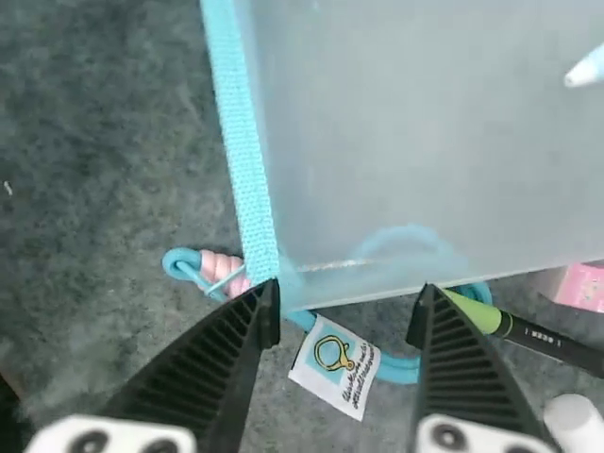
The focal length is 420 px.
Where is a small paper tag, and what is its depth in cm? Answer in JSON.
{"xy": [336, 363], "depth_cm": 17.0}
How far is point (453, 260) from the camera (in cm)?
16.3
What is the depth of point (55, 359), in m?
0.16
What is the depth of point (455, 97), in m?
0.15
